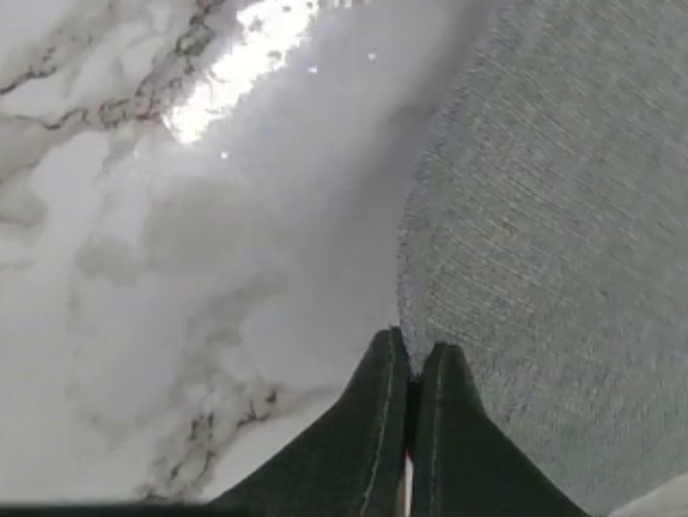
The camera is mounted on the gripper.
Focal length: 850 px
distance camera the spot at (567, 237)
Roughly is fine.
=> Depth: 0.19 meters.
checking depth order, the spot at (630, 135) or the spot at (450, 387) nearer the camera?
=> The spot at (450, 387).
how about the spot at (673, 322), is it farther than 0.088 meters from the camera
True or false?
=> true
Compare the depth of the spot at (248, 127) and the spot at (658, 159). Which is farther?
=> The spot at (248, 127) is more distant.
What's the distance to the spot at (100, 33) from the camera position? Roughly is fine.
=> It's 0.21 meters away.
